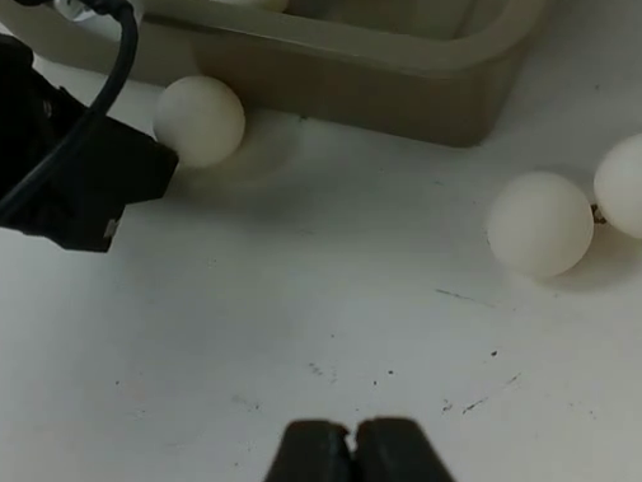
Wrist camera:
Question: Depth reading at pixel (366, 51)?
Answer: 0.415m

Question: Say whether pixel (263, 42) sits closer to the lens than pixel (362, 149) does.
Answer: yes

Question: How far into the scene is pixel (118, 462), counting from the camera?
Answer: 0.444m

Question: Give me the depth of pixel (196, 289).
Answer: 0.483m

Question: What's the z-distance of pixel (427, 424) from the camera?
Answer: 0.426m

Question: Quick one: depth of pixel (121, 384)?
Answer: 0.464m

